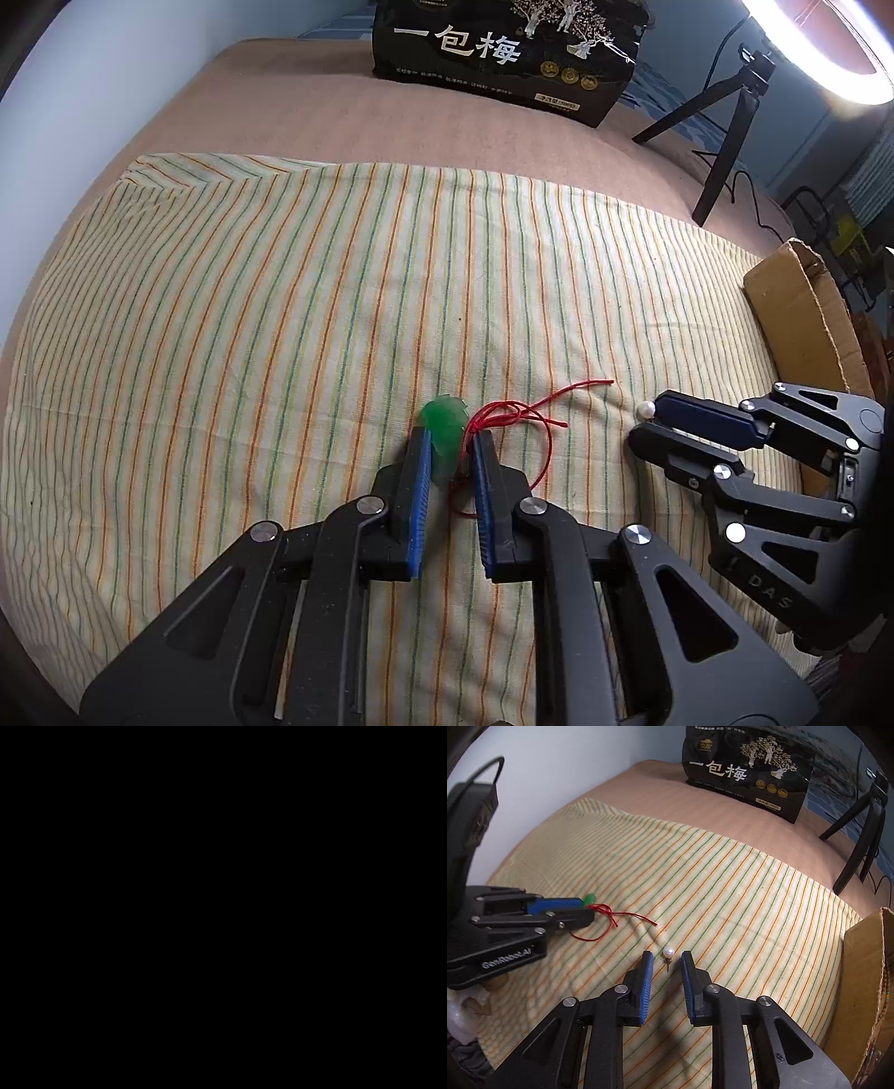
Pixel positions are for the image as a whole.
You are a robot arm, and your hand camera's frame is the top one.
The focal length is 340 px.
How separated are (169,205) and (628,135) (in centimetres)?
42.7

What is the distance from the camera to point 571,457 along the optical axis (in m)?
0.13

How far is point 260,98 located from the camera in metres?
0.20

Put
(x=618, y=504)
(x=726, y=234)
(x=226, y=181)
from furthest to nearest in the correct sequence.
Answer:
(x=726, y=234), (x=226, y=181), (x=618, y=504)

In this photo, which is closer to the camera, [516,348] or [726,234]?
[516,348]

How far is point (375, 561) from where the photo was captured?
6.5 centimetres

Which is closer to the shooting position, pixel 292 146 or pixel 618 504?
pixel 618 504

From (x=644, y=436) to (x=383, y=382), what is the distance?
11.0 centimetres

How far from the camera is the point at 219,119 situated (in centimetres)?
17.9

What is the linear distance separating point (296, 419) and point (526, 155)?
22.2 cm

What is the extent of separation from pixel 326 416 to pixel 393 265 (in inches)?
2.79

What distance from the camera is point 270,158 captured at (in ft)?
0.53

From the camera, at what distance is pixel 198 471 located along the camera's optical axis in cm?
9.6

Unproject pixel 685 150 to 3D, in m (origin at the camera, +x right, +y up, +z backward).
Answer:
(0.325, 0.279, -0.328)

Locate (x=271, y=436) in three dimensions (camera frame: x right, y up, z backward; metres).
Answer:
(-0.062, -0.029, -0.108)

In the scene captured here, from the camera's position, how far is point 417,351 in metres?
0.13

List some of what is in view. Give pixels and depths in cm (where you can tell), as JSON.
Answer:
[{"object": "ring light", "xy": [821, 60]}, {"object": "striped cloth", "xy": [279, 307], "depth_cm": 12.7}, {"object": "green pendant", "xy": [443, 416], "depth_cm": 12.2}, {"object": "black printed bag", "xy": [503, 56]}, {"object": "red cord", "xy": [523, 413]}, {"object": "tripod", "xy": [721, 156]}]

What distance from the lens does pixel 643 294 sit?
172mm
